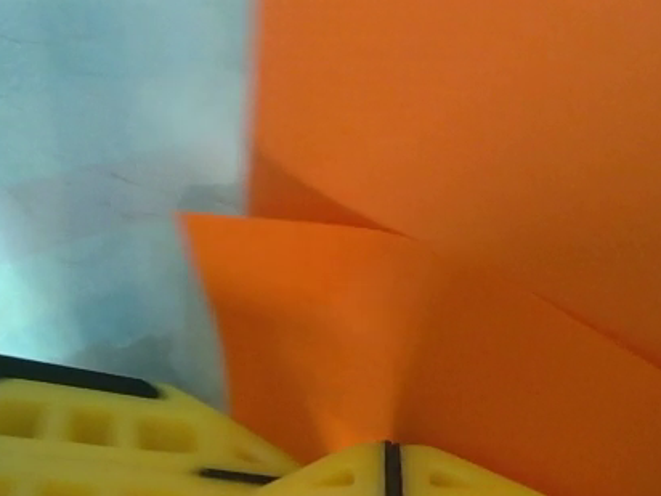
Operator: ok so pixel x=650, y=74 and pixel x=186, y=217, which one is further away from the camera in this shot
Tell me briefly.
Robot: Pixel x=186, y=217, by depth.
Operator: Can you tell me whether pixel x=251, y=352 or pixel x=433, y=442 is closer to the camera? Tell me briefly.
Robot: The closer one is pixel x=433, y=442.
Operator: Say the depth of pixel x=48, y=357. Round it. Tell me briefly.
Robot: That's 18 cm.
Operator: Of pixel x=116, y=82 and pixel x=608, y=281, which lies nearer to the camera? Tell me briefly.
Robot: Pixel x=608, y=281 sits closer.
